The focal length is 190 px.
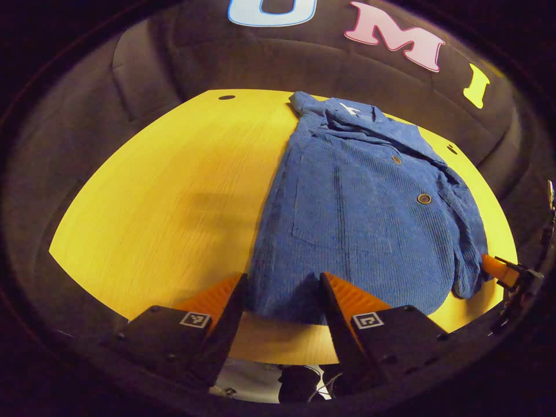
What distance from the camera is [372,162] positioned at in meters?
0.252

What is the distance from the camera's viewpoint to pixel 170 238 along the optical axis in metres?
0.178

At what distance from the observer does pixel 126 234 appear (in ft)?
0.573

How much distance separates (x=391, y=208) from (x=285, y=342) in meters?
0.208

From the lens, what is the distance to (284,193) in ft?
0.693

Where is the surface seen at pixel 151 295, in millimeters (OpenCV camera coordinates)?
(-130, 99, 135)

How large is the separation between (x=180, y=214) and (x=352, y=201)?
20.6 centimetres

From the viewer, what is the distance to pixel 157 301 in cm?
13.2

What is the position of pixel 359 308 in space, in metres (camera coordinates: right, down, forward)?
(0.049, 0.068, 0.088)

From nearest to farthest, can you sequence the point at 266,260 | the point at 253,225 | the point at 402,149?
the point at 266,260
the point at 253,225
the point at 402,149

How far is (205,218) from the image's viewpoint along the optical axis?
19.7cm

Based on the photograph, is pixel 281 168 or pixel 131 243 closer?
pixel 131 243

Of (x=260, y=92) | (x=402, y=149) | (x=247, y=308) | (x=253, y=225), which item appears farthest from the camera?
(x=260, y=92)

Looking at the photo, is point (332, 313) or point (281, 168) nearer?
point (332, 313)

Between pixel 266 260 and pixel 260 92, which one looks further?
pixel 260 92

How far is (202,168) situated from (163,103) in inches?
25.60

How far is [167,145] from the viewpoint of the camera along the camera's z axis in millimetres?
292

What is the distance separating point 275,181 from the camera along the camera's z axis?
0.227 metres

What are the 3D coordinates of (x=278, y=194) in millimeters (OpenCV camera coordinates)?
(0, -18, 210)

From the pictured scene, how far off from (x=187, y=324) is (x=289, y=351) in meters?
0.105

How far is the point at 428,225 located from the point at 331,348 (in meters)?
0.203

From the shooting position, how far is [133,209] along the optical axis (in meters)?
0.198

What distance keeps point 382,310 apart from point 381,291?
0.229 feet
